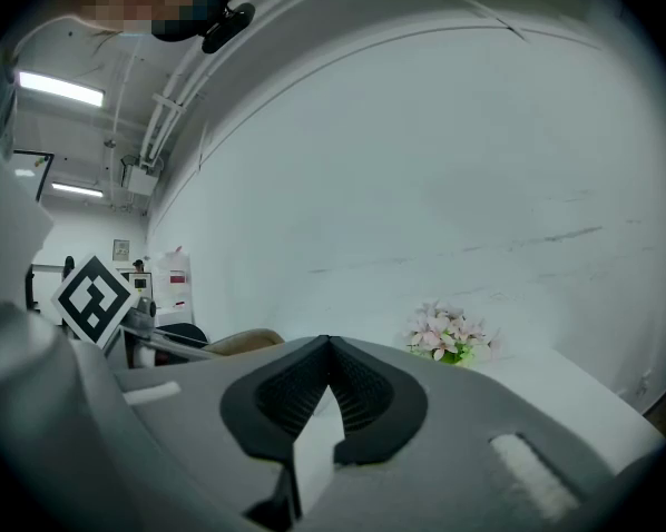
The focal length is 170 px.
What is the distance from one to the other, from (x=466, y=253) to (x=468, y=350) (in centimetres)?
23.9

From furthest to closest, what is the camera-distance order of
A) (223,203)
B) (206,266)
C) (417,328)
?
(206,266), (223,203), (417,328)

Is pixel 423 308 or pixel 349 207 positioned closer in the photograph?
pixel 423 308

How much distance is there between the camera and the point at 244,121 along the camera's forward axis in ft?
2.731

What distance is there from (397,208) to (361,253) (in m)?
0.166

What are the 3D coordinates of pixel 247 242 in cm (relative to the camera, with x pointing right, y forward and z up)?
(-40.6, 74.4, 11.2)

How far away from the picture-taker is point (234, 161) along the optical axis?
83.9cm

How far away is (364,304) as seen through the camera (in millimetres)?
493

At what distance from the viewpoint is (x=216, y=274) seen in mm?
892

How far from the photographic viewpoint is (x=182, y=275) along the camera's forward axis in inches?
42.69

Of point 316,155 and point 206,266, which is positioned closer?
point 316,155

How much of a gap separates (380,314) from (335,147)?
588 millimetres

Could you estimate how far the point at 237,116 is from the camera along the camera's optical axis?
2.882 feet

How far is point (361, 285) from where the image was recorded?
49.8 cm

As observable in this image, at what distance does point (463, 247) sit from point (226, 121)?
74.92 inches

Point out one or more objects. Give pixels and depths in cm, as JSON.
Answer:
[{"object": "case", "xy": [240, 341], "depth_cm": 15.9}, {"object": "flowers", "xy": [450, 333], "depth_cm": 28.3}]

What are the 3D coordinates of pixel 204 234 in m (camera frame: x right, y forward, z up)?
(-0.892, 0.985, 0.212)

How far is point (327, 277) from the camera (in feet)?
1.806
